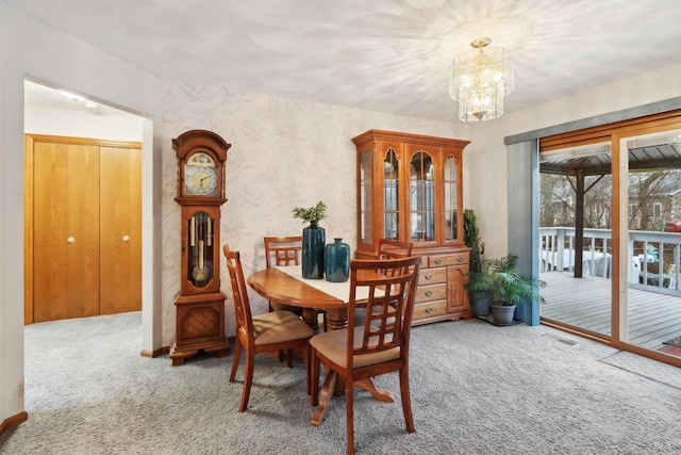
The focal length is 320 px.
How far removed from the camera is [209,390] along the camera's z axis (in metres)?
2.24

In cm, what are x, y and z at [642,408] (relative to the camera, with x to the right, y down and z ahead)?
(190, 114, 204)

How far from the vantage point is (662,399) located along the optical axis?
2.15m

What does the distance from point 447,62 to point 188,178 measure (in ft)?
7.58

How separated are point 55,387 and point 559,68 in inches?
179

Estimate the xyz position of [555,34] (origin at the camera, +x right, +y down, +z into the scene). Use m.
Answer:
(1.44, -1.29, 2.16)

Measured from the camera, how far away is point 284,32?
2.15 meters

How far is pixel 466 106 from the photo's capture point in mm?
2236

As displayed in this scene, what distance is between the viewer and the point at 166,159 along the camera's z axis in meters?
2.92

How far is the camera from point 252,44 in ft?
7.58

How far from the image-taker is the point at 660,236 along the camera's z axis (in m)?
3.41

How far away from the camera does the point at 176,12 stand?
1941 mm

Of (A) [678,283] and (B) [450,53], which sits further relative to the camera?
(A) [678,283]

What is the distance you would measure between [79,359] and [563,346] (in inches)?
169

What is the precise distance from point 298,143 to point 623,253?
329cm

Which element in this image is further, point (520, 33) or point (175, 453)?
point (520, 33)

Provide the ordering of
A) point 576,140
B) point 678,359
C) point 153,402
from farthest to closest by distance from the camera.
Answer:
point 576,140 → point 678,359 → point 153,402

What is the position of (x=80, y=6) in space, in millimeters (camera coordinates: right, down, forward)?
(-1507, -1276, 1875)

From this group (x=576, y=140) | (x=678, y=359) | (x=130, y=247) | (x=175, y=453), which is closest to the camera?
(x=175, y=453)

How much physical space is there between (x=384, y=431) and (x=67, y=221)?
4.12m

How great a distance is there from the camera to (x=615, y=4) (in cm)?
185

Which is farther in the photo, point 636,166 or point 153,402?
point 636,166

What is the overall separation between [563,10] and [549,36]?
0.31 meters
